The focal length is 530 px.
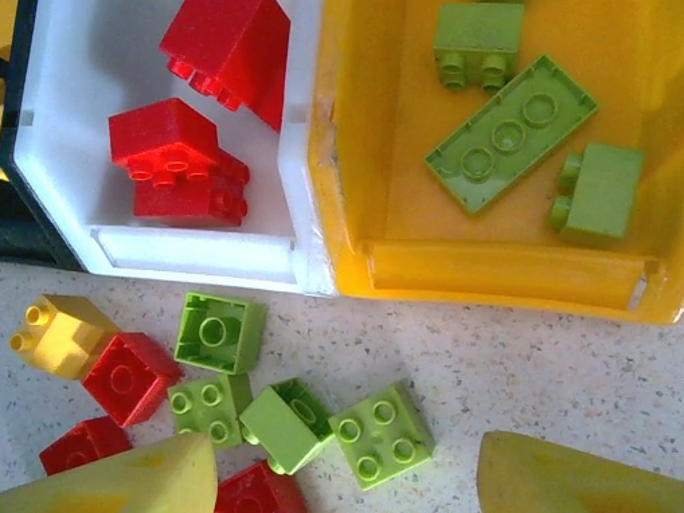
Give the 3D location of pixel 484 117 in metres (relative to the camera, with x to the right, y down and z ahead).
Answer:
(0.059, -0.058, 0.219)

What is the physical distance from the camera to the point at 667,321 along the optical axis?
0.172 m

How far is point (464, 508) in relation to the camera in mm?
214

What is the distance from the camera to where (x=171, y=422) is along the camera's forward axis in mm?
256

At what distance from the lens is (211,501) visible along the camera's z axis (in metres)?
0.091

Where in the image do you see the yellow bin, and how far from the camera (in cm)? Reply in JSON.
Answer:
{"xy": [497, 273], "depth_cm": 18.3}

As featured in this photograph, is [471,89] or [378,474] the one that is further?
[471,89]

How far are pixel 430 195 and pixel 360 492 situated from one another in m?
0.132

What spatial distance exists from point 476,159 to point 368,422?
0.380 feet

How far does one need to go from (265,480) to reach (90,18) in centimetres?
20.6

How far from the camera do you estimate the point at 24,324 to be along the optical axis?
0.832 feet

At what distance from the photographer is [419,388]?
22.5 centimetres

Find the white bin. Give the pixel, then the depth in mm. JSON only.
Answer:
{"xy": [195, 249], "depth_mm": 217}

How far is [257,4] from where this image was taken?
193 mm

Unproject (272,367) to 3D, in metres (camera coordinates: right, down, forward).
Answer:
(-0.033, 0.052, 0.245)

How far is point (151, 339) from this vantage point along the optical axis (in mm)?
265

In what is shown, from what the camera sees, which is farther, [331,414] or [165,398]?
[165,398]

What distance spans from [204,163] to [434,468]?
0.159 m

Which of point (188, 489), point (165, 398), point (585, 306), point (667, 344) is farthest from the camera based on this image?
point (165, 398)
